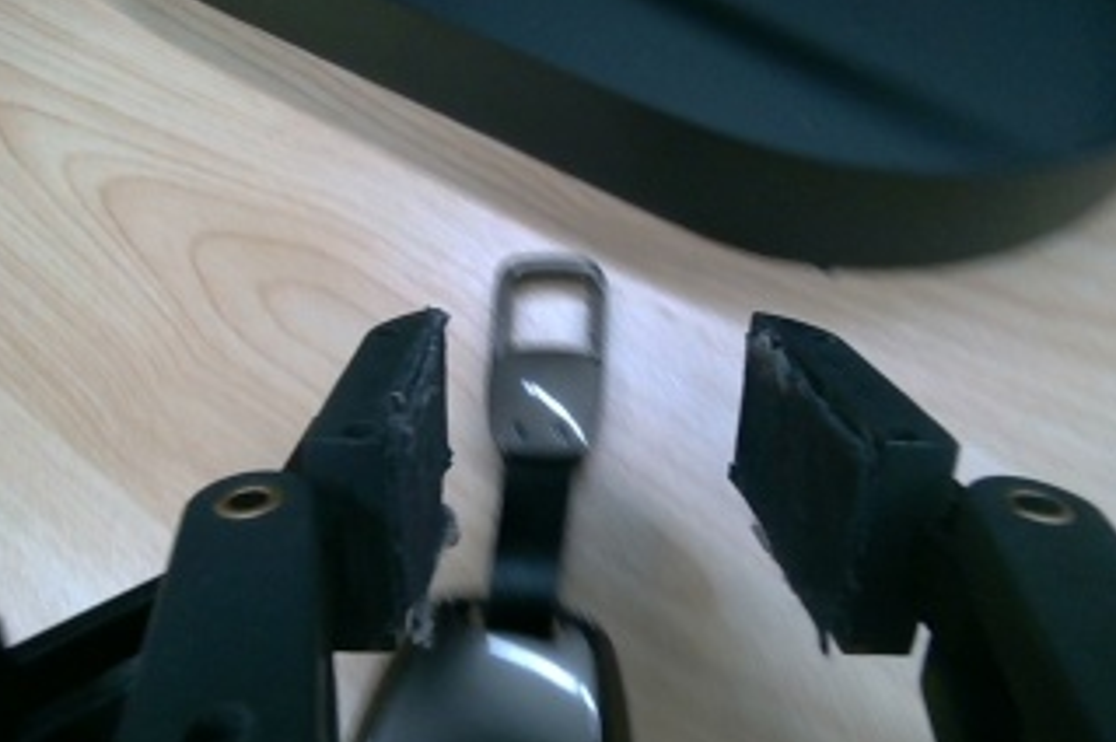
- Judging by the image, how wide do you think the metal clip is (millimeters)? No need to be exact. Leave out the unit.
= 21
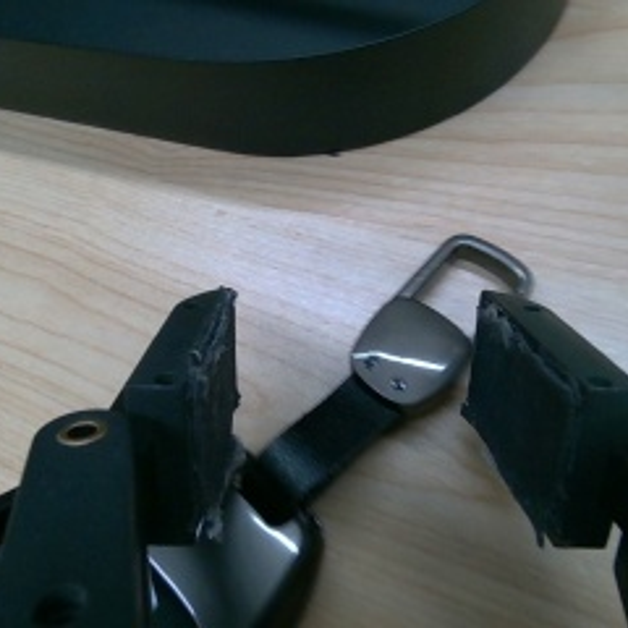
- Judging by the image, how wide do you think the short black strap is (millimeters)? No need to be exact. Leave out the unit.
= 12
